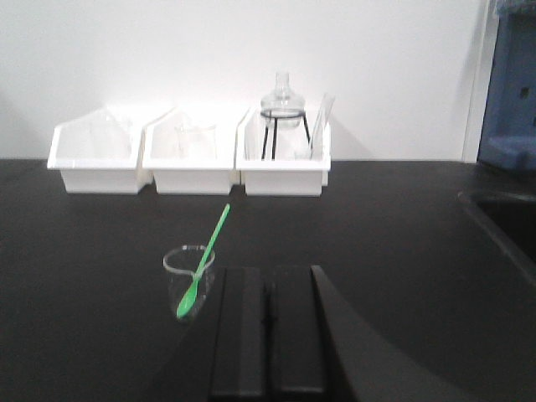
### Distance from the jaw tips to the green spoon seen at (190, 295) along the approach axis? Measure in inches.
8.8 in

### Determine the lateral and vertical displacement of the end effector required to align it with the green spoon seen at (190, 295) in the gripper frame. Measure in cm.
Left: 7.0 cm, then down: 16.2 cm

